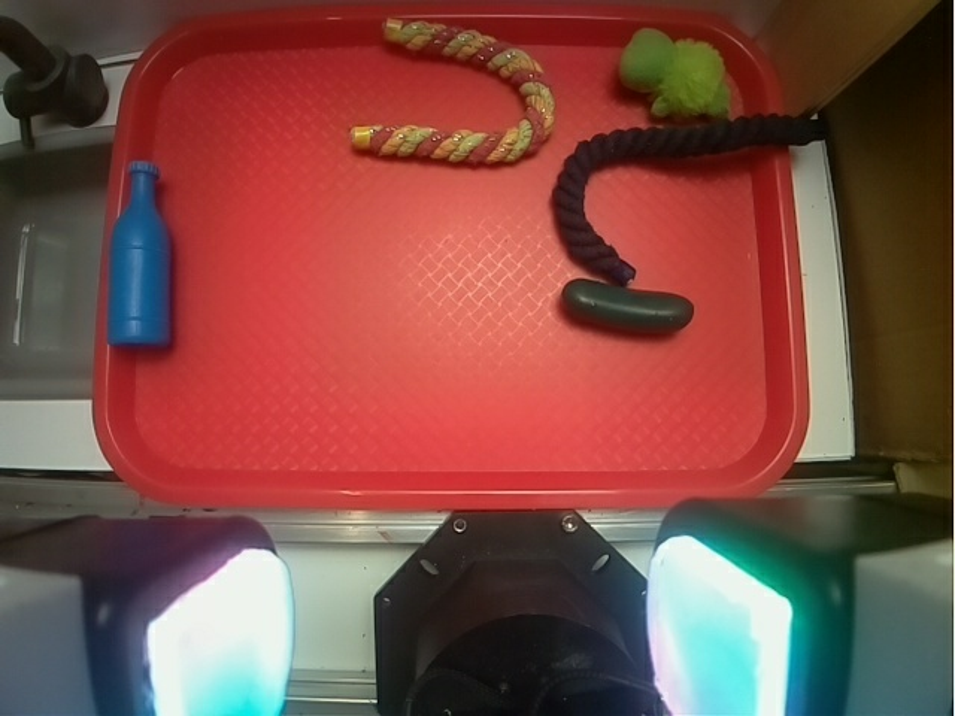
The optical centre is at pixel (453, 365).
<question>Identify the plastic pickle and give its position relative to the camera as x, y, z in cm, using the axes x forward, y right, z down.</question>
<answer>(27.3, 9.7, -3.3)</answer>
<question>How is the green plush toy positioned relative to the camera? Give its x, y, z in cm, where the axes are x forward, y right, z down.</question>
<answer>(27.3, 12.8, -17.0)</answer>
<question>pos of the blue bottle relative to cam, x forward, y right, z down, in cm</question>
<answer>(27.7, -18.2, -5.3)</answer>
